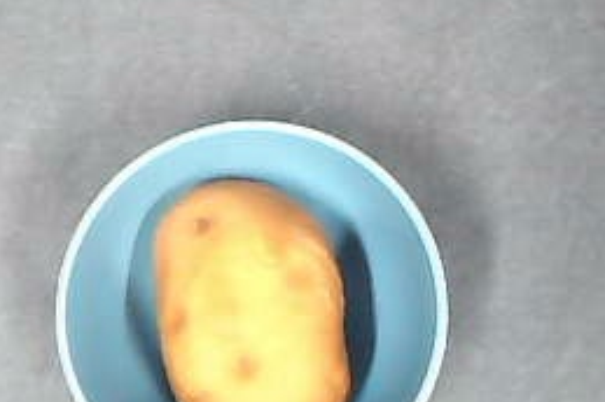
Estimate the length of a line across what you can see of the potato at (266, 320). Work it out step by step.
Actual size ~ 5.8 cm
Edge pixels: (159, 328), (343, 315)
Size in the image = sqrt((343 - 159)**2 + (328 - 315)**2) = 184 px
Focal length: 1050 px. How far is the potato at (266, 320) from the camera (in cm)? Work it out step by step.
Distance from the camera = focal length * actual size / size in the image = 1050 * 5.8 / 184 = 33.1 cm
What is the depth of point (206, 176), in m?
0.350
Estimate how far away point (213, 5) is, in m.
0.400
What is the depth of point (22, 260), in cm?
39.7
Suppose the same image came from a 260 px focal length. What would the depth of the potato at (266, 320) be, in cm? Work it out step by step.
Distance from the camera = focal length * actual size / size in the image = 260 * 5.8 / 184 = 8.2 cm
